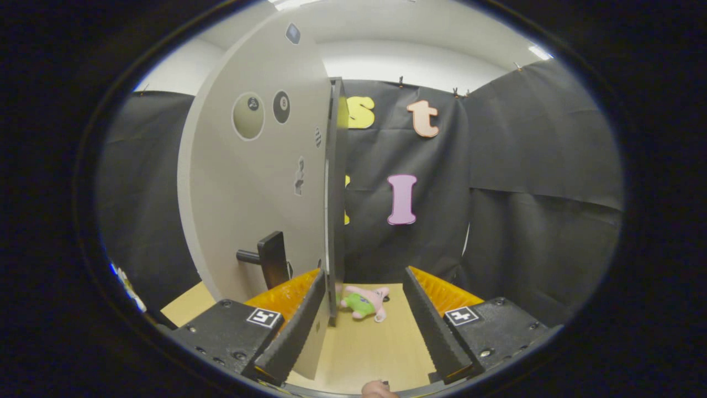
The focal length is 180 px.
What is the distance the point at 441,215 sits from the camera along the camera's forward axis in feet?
3.218

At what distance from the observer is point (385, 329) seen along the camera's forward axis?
525 mm

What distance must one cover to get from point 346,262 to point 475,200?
2.862ft

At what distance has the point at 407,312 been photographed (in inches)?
24.70

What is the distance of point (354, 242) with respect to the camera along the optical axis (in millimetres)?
1005

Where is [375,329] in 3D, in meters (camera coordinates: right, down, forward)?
(0.064, 0.528, 0.527)

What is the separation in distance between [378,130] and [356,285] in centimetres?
95.9

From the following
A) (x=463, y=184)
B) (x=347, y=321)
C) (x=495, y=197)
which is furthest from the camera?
(x=463, y=184)

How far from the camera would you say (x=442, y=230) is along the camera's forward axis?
0.991 metres

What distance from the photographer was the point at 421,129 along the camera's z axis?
0.904m

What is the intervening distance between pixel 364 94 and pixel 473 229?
111.4cm

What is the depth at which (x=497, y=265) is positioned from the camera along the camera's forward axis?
68.7 centimetres

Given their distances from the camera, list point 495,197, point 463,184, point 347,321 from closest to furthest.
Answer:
point 347,321 → point 495,197 → point 463,184

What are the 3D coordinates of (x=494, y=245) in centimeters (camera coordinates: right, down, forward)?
(70.8, 23.3, 73.4)

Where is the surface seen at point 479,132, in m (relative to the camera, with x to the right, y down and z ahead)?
(0.693, -0.486, 0.785)

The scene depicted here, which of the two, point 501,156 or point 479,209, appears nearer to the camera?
point 501,156

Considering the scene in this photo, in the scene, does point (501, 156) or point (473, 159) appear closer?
point (501, 156)

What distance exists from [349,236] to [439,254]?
1.884 feet

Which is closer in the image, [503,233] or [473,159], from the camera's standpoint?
[503,233]

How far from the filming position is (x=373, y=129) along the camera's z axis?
916 mm

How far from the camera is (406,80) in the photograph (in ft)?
2.855

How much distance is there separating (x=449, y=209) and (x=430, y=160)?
346 mm

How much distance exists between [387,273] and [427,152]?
33.48 inches
